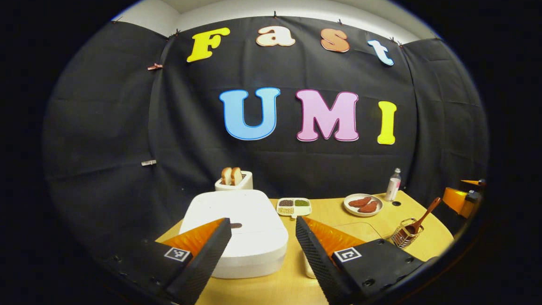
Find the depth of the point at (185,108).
roughly 72.1 centimeters

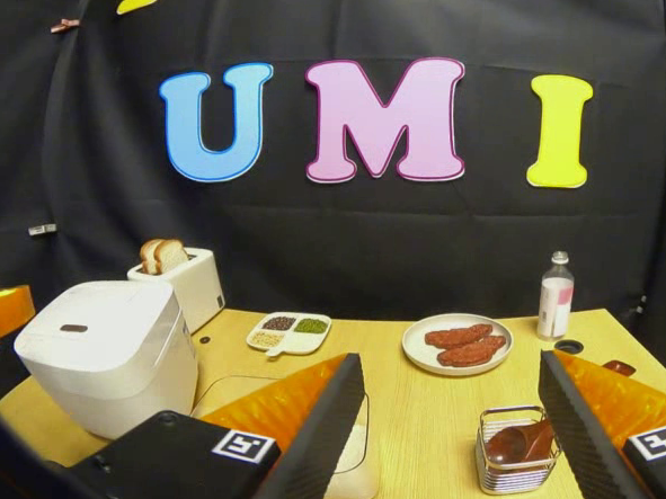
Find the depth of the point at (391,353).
roughly 64.8 centimeters

